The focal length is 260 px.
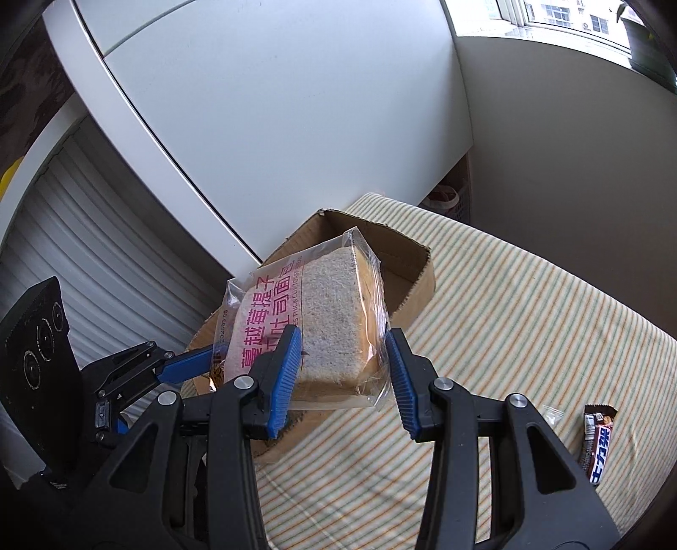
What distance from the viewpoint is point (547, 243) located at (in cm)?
59.6

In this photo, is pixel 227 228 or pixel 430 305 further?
pixel 227 228

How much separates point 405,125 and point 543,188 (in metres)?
0.42

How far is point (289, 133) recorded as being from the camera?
0.978 feet

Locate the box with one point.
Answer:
(419, 275)

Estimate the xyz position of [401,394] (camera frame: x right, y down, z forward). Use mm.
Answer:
(21, 44, 81)

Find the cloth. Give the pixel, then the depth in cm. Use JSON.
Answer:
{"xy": [508, 317], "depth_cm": 21.0}

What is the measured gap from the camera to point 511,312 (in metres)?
0.21

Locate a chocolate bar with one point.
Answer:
(597,444)

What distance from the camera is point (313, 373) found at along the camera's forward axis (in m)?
0.11

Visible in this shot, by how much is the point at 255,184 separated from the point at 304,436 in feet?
0.94

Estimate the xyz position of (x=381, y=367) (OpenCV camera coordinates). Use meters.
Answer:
(0.018, 0.042, 0.104)

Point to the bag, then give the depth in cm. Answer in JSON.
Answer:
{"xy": [322, 322], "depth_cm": 11.8}

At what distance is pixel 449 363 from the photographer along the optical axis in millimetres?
211

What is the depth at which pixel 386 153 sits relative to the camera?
419 millimetres

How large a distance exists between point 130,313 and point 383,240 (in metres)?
0.45

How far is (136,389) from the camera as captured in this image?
0.12 meters

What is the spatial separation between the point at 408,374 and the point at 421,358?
0.01 meters

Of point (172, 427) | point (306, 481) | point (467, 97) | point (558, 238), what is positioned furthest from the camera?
point (558, 238)

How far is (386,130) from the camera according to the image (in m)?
0.40

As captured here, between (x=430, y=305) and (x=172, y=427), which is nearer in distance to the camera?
(x=172, y=427)

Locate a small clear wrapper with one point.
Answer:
(552,413)
